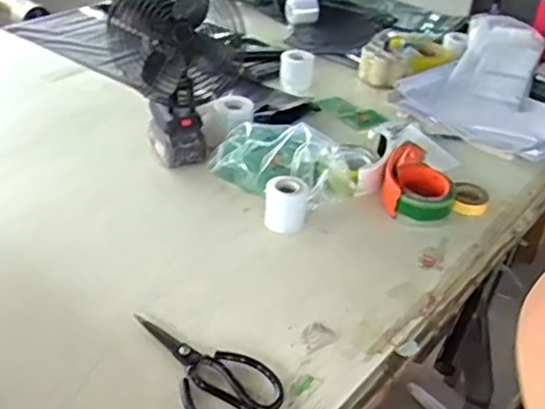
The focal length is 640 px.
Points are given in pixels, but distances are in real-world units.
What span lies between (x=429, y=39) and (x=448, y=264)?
60.7cm

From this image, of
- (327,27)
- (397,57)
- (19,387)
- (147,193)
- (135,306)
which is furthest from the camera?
(327,27)

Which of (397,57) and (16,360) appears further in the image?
(397,57)

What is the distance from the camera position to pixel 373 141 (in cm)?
107.2

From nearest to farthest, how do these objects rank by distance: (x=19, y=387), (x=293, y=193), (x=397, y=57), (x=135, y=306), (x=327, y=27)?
(x=19, y=387) < (x=135, y=306) < (x=293, y=193) < (x=397, y=57) < (x=327, y=27)

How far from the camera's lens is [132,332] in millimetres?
772

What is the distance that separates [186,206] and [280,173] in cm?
15.2

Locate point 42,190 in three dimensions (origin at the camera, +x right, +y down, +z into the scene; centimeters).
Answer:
(-36.0, -2.2, 101.6)

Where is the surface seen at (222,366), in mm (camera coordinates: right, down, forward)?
(-57, 184, 733)

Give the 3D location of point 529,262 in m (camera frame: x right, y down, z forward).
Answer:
(0.752, 0.170, 1.865)

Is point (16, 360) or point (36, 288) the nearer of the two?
point (16, 360)

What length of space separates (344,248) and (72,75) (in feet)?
2.29

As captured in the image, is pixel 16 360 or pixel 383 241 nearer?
pixel 16 360

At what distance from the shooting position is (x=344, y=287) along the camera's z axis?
83.9cm

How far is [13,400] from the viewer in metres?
0.70

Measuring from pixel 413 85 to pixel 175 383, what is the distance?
0.75 meters

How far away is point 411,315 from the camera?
80.6 centimetres

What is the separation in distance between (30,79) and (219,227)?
1.964ft

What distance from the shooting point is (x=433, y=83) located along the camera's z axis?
3.922 ft

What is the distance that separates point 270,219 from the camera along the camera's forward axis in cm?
93.7

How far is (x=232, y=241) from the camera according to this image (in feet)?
3.00

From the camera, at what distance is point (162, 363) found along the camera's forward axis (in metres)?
0.74

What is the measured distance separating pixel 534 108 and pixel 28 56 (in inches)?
38.20
